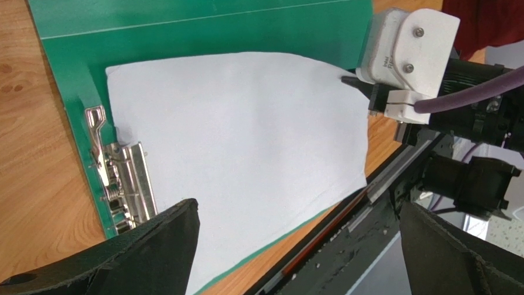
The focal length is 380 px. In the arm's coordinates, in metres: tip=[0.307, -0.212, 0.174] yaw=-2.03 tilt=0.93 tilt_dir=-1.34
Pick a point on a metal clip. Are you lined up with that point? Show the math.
Metal clip: at (120, 164)
Where the gripper would land if lowered vertically: (126, 132)
Gap right in the image ≈ -0.006 m
Gap up in the image ≈ -0.021 m
Image right, in the arm's axes = (cos(yaw), sin(yaw)) = (cos(-2.03), sin(-2.03)) = (-0.443, -0.896)
Image up, in the arm's axes = (-sin(yaw), cos(yaw)) = (0.896, -0.443)
Move = gap right × image right + gap up × image up = -0.006 × (-0.443, -0.896) + (-0.021) × (0.896, -0.443) = (-0.016, 0.015) m
Goal = tip + move = (0.307, -0.212) + (-0.016, 0.015) = (0.291, -0.197) m
Length of the move = √((-0.016)² + 0.015²) = 0.022 m
Lined up (within 0.02 m)? 0.022 ≥ 0.02, so no
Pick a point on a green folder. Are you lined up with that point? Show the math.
Green folder: at (130, 6)
Where the gripper would land if lowered vertically: (126, 132)
Gap right in the image ≈ 0.014 m
Gap up in the image ≈ 0.080 m
Image right, in the arm's axes = (cos(yaw), sin(yaw)) = (cos(-2.03), sin(-2.03)) = (-0.443, -0.896)
Image up, in the arm's axes = (-sin(yaw), cos(yaw)) = (0.896, -0.443)
Move = gap right × image right + gap up × image up = 0.014 × (-0.443, -0.896) + 0.080 × (0.896, -0.443) = (0.065, -0.048) m
Goal = tip + move = (0.307, -0.212) + (0.065, -0.048) = (0.372, -0.260) m
Length of the move = √(0.065² + (-0.048)²) = 0.081 m
Lined up (within 0.02 m)? 0.081 ≥ 0.02, so no
